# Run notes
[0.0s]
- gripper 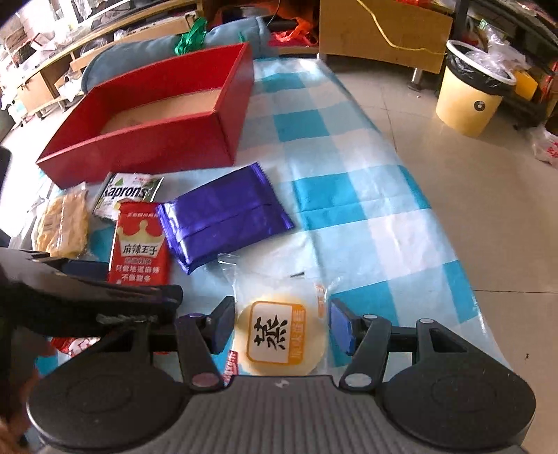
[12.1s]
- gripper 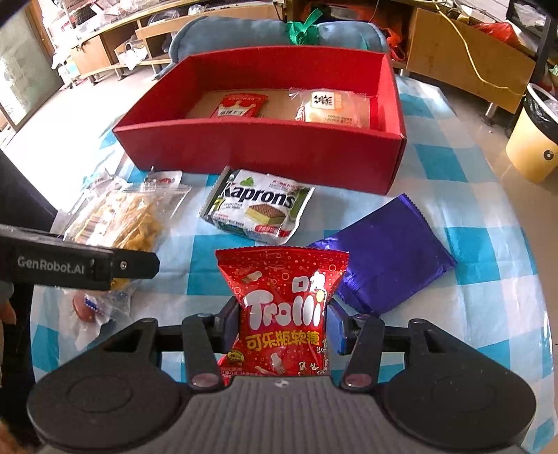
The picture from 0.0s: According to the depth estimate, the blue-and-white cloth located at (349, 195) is 8.9 inches from the camera.
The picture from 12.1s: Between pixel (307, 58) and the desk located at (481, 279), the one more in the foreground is the desk located at (481, 279).
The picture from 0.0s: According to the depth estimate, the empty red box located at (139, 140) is 8.4 inches from the camera.
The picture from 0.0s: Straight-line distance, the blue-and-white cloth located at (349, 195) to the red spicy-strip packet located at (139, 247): 7.5 inches.
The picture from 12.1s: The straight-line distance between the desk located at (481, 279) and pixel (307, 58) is 12.6 inches.
